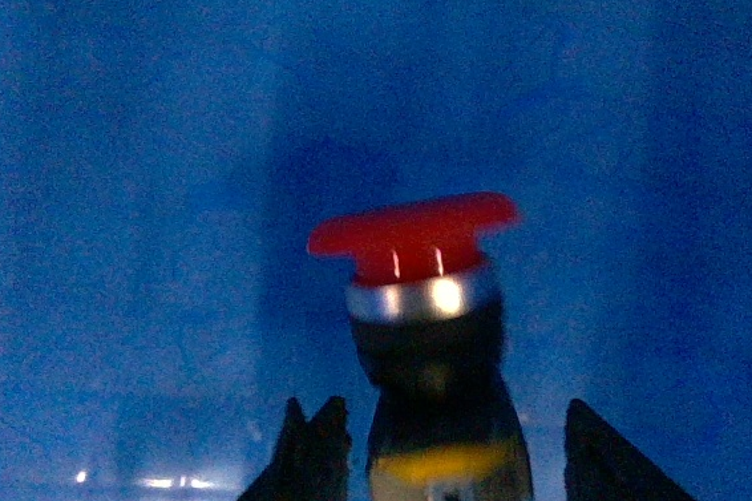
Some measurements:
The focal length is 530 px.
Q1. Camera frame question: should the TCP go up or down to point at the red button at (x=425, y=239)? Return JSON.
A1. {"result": "up"}

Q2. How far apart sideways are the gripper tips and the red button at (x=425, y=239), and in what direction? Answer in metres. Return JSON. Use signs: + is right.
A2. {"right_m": -0.006}

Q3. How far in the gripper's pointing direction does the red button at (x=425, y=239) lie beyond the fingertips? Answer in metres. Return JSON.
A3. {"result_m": 0.011}

